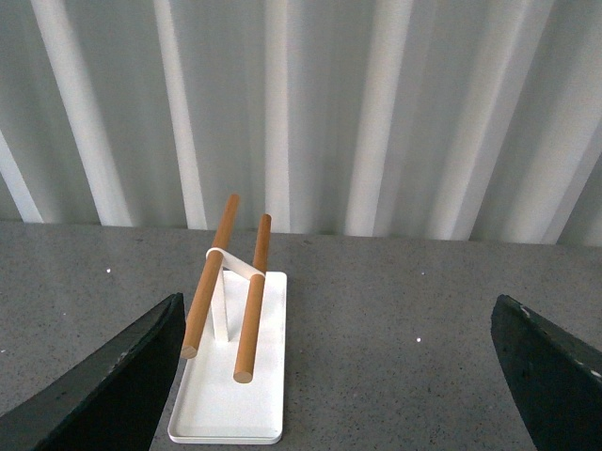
offset from gripper axis to the white rack at <235, 375>: left: 2.3 inches and down: 6.7 inches
forward end effector travel left to the white rack at <235, 375>: 4.6 inches
